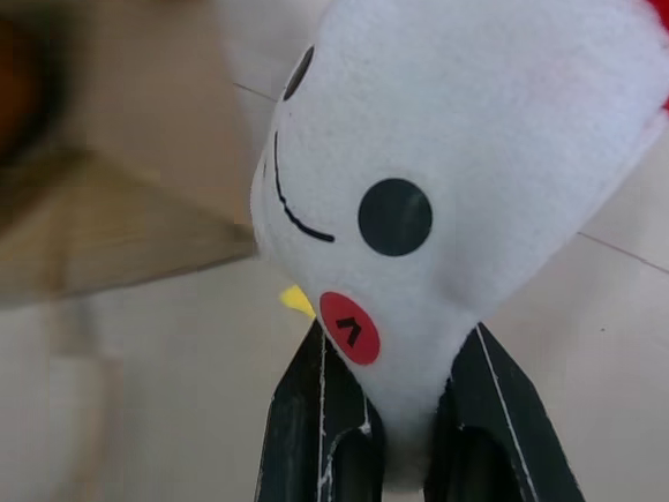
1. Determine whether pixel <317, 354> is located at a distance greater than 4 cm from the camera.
Yes.
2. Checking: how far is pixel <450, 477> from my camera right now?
6.1 cm.
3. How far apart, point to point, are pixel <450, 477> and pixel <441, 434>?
0.5 cm.
